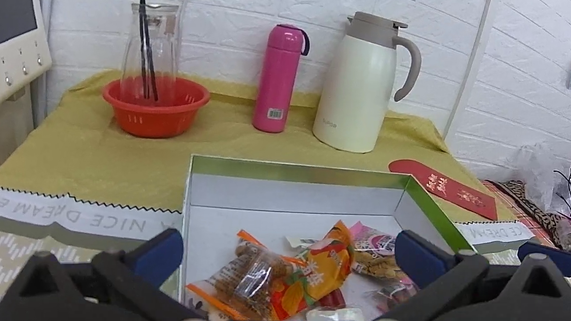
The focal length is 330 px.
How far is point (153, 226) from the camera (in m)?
0.321
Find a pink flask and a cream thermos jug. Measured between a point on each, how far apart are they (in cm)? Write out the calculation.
Pink flask: at (288, 42), depth ≈ 55.1 cm
Cream thermos jug: at (356, 94), depth ≈ 57.8 cm
Gap in the image plane ≈ 15.1 cm
Depth gap = 57.8 - 55.1 = 2.7 cm
Straight-line distance = √(gap in the image plane² + depth gap²) = √(15.1² + 2.7²) = 15.3 cm
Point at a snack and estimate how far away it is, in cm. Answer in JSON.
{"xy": [373, 246], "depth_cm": 31.6}
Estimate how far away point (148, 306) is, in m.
0.065
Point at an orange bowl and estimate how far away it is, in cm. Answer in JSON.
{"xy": [144, 121], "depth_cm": 46.0}
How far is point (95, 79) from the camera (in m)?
0.562
